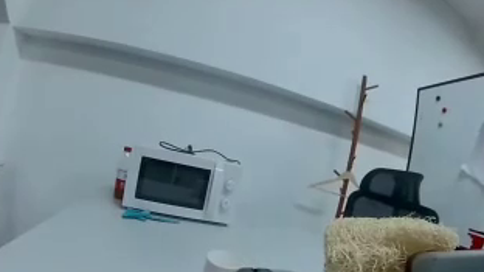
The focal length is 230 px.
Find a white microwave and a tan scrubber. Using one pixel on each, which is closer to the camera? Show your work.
White microwave: pixel (166, 182), depth ≈ 84.1 cm
Tan scrubber: pixel (366, 252), depth ≈ 12.7 cm
Compare the depths: 12.7 < 84.1
Closer to the camera: tan scrubber
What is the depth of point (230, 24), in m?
1.206
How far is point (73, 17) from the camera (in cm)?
96.6
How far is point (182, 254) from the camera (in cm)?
60.1
